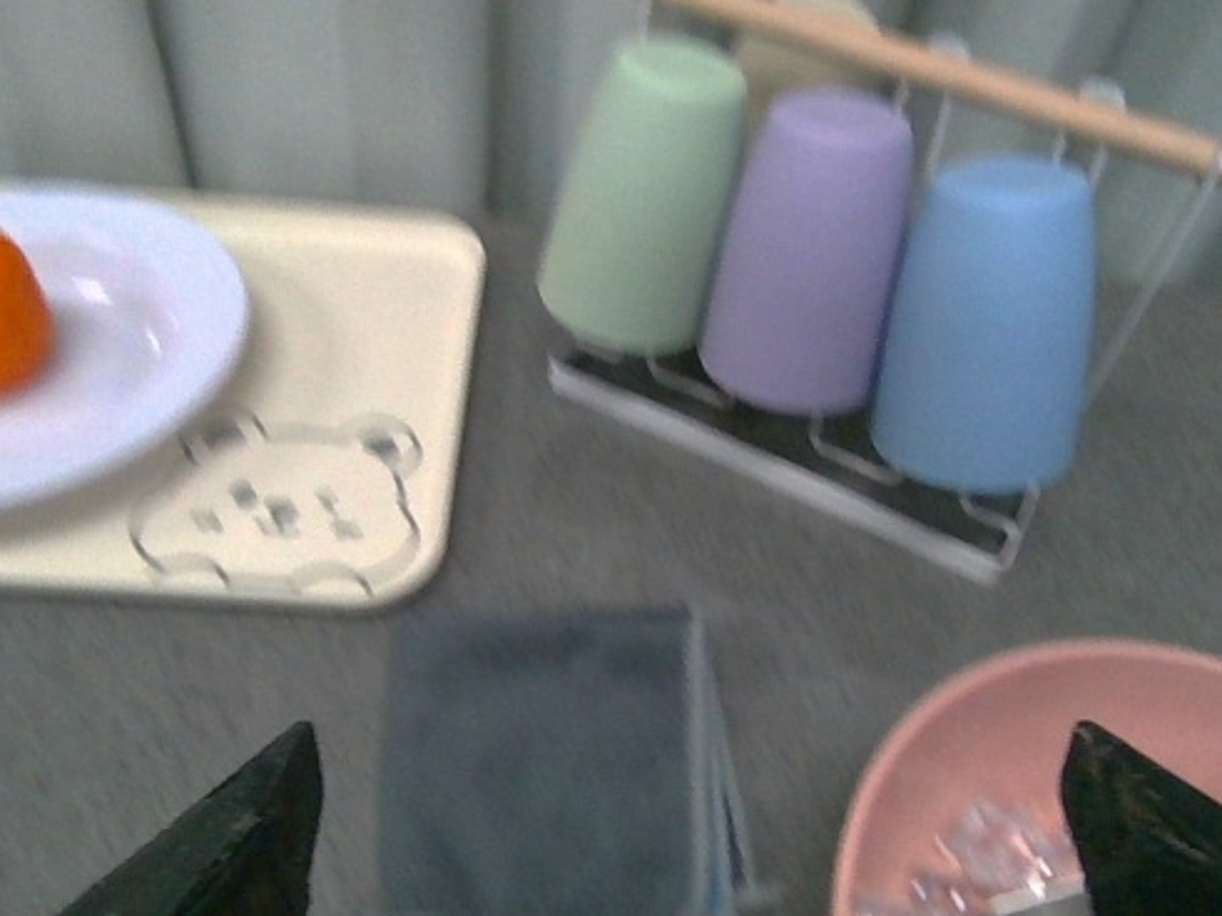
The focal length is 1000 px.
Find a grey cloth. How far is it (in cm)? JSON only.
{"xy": [553, 780], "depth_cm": 34.5}
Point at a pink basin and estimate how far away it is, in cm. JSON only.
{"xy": [981, 735], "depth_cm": 29.6}
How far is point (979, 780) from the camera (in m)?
0.31
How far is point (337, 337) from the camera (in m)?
0.51
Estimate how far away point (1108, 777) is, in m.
0.09
